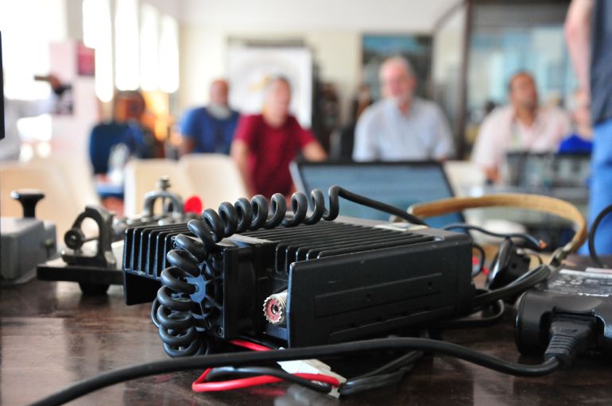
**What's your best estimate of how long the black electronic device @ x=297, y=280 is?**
~20.5 cm

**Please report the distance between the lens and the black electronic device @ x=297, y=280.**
~62.6 cm

